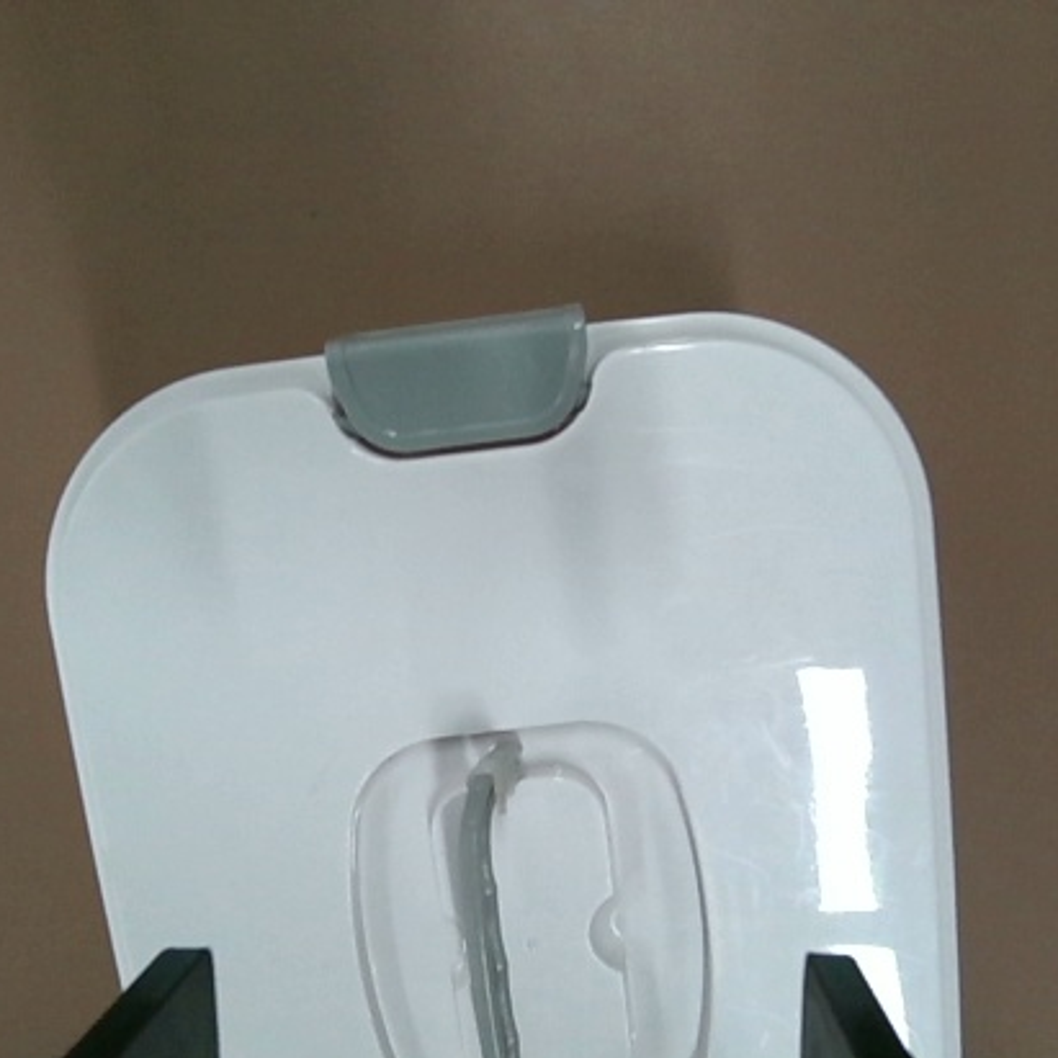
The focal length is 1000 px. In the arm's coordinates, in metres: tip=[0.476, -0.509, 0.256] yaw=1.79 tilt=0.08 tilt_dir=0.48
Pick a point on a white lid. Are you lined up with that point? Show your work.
White lid: at (680, 590)
Where the gripper would land: (525, 791)
Offset right in the picture ≈ 0.042 m
Offset up in the picture ≈ 0.054 m
Picture right, in the arm's axes = (cos(yaw), sin(yaw)) = (cos(1.79), sin(1.79)) = (-0.217, 0.976)
Picture up, in the arm's axes = (-sin(yaw), cos(yaw)) = (-0.976, -0.217)
Move = offset right * picture right + offset up * picture up = 0.042 * (-0.217, 0.976) + 0.054 * (-0.976, -0.217) = (-0.062, 0.029) m
Target = tip + move = (0.476, -0.509) + (-0.062, 0.029) = (0.414, -0.480) m
Distance to move = sqrt((-0.062)^2 + 0.029^2) = 0.068 m
Lined up (within 0.02 m)? 0.068 >= 0.02, so no
